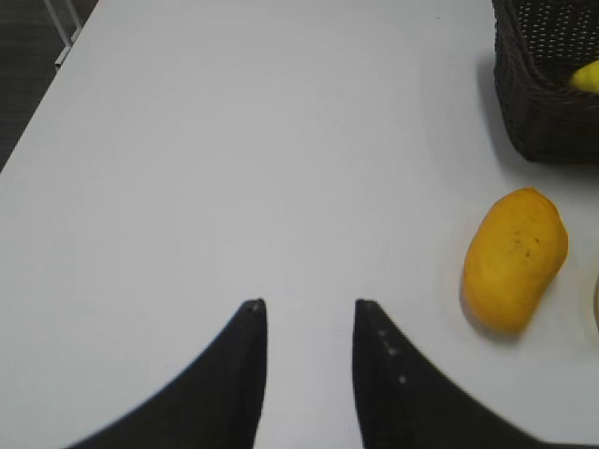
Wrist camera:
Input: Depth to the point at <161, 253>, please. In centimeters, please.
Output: ~37.8 cm
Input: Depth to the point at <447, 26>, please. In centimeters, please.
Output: ~56.3 cm
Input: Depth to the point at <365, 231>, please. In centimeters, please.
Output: ~38.5 cm
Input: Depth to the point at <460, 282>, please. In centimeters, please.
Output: ~35.4 cm
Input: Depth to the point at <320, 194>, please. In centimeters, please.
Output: ~41.1 cm
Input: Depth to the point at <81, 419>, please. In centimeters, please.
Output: ~30.4 cm
